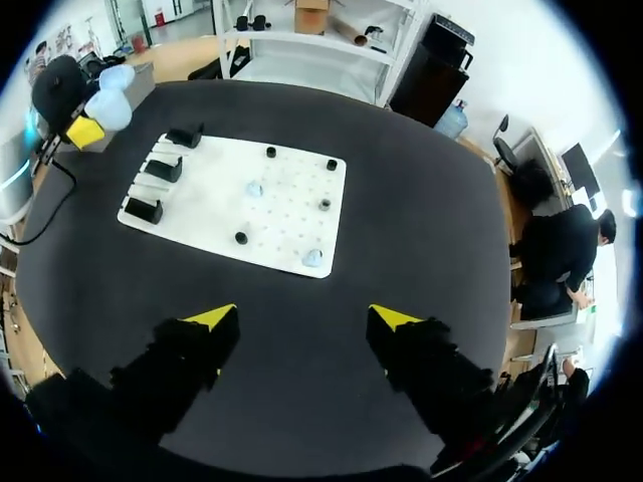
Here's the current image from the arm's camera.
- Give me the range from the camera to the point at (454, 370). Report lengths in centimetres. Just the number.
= 4.8
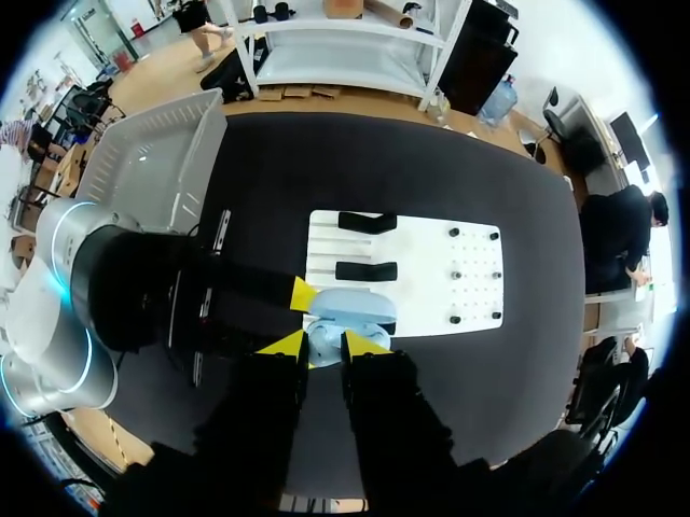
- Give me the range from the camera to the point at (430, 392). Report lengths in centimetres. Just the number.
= 25.2
